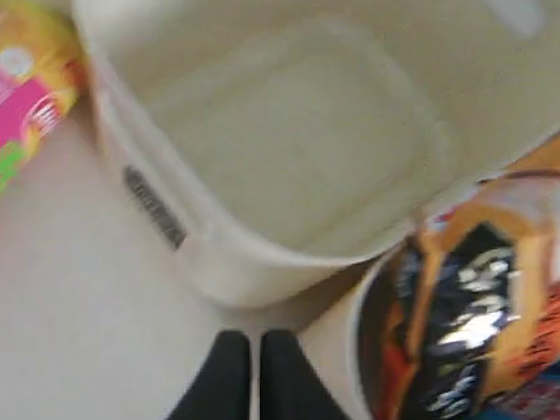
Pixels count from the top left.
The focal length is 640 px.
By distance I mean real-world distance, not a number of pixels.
As the crow flies, point (405, 108) to point (12, 128) is 10 inches.
The depth of point (99, 107) is 12 inches.
Measured in 3D, the distance from point (537, 230) to point (281, 339) is 6 inches.
